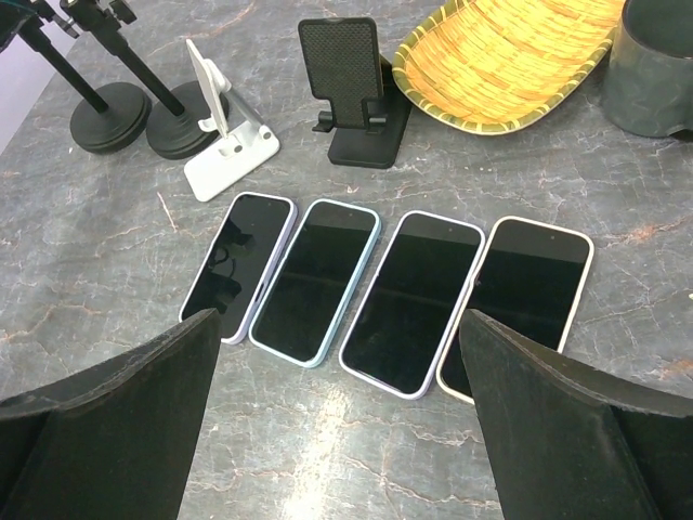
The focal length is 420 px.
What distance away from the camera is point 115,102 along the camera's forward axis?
56.7cm

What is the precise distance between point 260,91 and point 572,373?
50.5cm

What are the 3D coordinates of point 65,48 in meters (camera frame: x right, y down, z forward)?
(-0.472, -0.360, 0.708)

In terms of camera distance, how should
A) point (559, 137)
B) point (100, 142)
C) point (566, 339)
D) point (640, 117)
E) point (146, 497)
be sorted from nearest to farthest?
point (146, 497) → point (566, 339) → point (640, 117) → point (559, 137) → point (100, 142)

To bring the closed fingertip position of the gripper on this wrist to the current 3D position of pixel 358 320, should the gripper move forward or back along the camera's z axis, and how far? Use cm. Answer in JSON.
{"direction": "forward", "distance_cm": 20.0}

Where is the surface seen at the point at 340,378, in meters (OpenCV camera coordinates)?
(-0.003, 0.096, 0.346)

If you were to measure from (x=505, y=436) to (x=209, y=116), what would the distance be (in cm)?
48.8

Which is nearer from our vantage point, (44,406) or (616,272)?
(44,406)

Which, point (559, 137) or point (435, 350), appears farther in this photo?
point (559, 137)

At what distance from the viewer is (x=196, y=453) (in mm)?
358

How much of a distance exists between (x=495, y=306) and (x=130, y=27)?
0.703 meters

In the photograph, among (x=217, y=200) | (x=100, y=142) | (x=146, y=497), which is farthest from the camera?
(x=100, y=142)

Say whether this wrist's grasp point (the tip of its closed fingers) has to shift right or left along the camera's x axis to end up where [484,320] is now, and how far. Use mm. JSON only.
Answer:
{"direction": "right", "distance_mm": 45}

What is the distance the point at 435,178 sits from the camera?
1.282ft

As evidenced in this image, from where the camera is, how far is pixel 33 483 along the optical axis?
6.1 cm

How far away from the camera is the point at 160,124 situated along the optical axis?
519mm

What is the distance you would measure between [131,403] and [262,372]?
290 millimetres

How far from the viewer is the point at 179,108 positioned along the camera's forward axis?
19.84 inches

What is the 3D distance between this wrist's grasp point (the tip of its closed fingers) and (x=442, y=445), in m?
0.205

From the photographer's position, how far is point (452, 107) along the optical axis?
0.393 meters

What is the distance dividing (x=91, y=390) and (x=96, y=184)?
1.792 feet

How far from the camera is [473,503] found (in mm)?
284

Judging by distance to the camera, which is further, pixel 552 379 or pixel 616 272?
pixel 616 272

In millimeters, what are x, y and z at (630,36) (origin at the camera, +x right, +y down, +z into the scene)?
(198, -155, 290)

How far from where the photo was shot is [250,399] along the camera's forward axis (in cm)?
36.2

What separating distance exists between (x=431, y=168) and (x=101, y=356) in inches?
14.98

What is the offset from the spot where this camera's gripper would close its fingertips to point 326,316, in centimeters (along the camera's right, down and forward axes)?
(-1.3, 2.6, 20.9)
